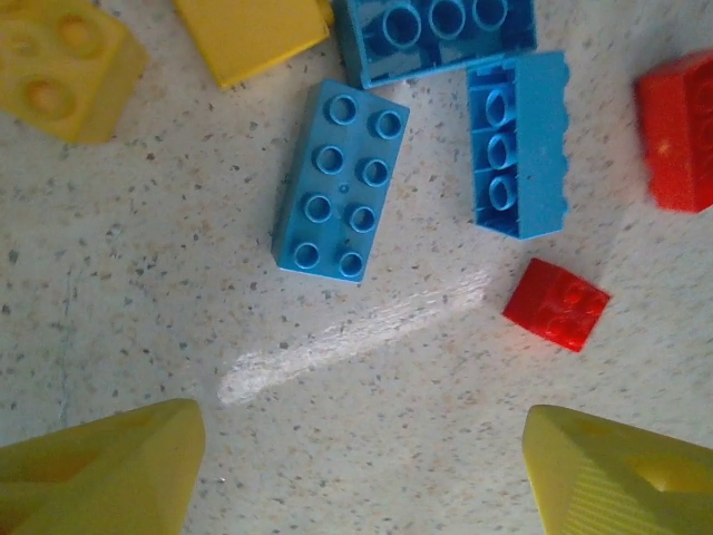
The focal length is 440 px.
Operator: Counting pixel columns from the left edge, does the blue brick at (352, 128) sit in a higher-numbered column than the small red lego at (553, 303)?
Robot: No.
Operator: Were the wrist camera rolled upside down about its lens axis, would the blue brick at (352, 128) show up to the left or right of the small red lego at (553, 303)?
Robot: Right.
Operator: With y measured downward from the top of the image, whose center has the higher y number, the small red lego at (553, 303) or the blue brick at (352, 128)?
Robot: The small red lego.
